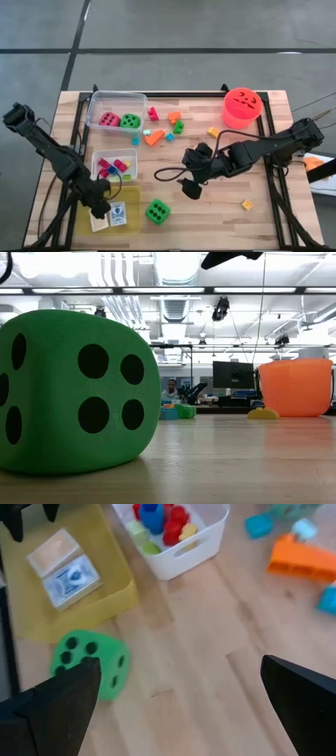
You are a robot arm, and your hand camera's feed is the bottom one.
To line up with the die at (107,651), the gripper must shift left.
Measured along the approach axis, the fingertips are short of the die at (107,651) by 16.4 cm.
